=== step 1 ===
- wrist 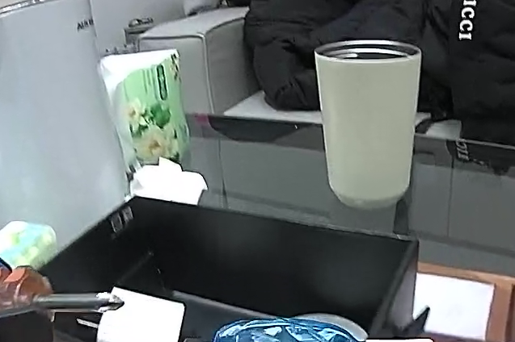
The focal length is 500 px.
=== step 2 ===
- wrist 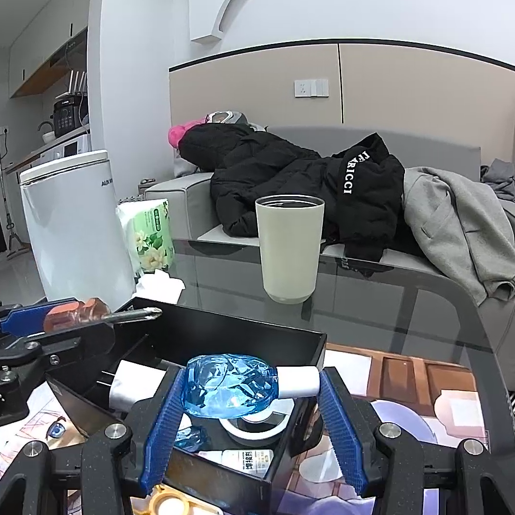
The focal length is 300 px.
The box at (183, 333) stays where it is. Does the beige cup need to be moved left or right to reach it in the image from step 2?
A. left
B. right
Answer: A.
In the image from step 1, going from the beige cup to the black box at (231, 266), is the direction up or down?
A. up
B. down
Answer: B.
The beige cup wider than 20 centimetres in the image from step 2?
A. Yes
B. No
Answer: B.
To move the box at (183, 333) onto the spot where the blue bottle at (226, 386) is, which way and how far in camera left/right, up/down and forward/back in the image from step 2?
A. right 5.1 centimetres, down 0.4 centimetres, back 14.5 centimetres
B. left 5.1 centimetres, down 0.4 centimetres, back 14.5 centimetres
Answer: A.
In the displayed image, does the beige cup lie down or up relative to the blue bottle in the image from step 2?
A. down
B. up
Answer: B.
